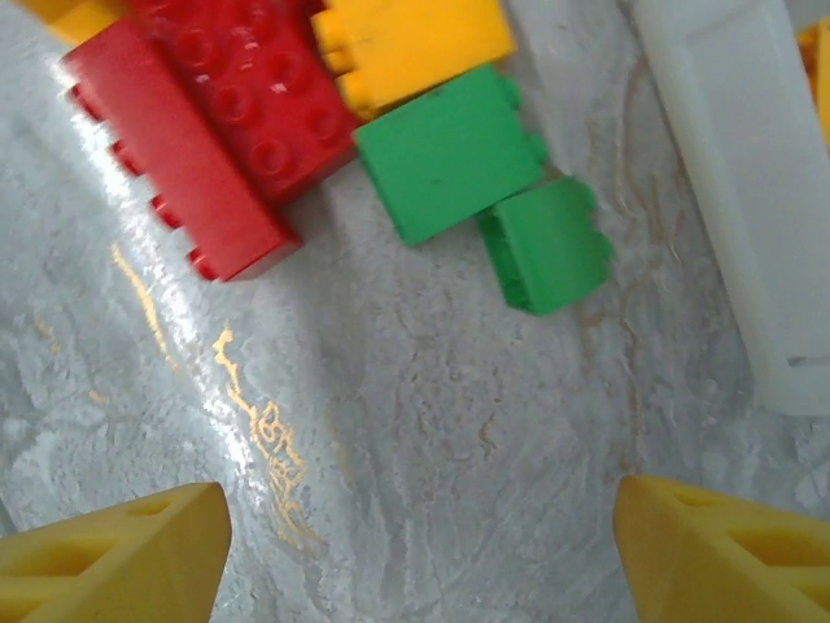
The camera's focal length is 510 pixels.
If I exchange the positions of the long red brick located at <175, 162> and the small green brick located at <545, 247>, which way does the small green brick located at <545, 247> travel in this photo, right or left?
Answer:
Left
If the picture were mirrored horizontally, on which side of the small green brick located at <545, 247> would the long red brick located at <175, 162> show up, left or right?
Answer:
Right
